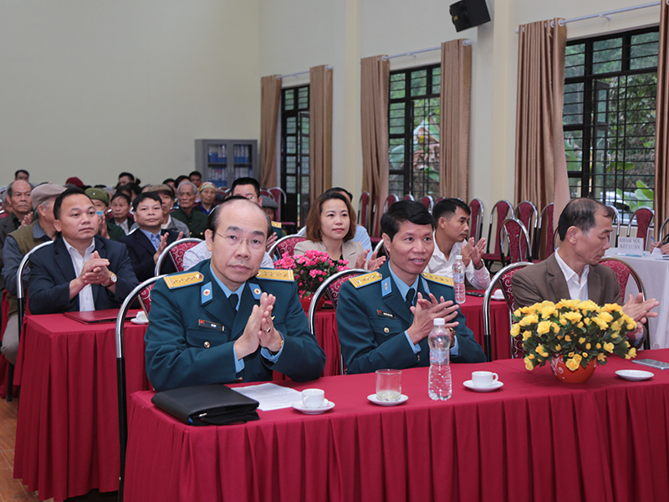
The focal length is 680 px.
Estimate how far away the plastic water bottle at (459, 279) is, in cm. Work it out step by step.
Endpoints: (458, 254), (459, 303)
Actual span ≈ 28.8 cm
Span in pixels = √((459 − 458)² + (303 − 254)²) = 49 px
Distance from the camera = focal length × actual span ÷ span in pixels = 680 × 28.8 ÷ 49 = 399.7 cm
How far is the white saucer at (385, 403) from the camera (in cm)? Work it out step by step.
Endpoints: (367, 398), (408, 399)
Actual span ≈ 11.4 cm
Span in pixels = √((408 − 367)² + (399 − 398)²) = 41 px
Distance from the camera = focal length × actual span ÷ span in pixels = 680 × 11.4 ÷ 41 = 189.1 cm
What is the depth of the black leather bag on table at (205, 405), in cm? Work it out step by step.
Endpoints: (156, 406), (259, 403)
Actual span ≈ 25.9 cm
Span in pixels = √((259 − 156)² + (406 − 403)²) = 103 px
Distance from the camera = focal length × actual span ÷ span in pixels = 680 × 25.9 ÷ 103 = 171.0 cm
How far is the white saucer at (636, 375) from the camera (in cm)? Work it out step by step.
Endpoints: (615, 373), (653, 375)
Actual span ≈ 12.2 cm
Span in pixels = √((653 − 615)² + (375 − 373)²) = 38 px
Distance from the camera = focal length × actual span ÷ span in pixels = 680 × 12.2 ÷ 38 = 218.3 cm
